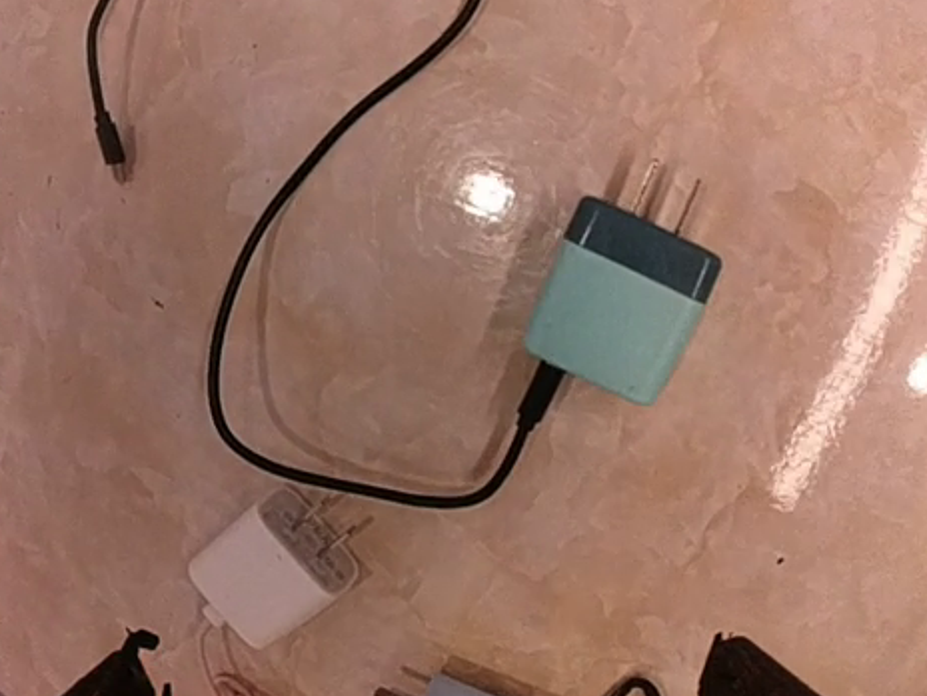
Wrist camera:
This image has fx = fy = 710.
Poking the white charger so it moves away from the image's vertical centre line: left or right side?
right
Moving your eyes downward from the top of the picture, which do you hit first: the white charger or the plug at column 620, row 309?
the plug
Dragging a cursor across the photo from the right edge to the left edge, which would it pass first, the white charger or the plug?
the plug
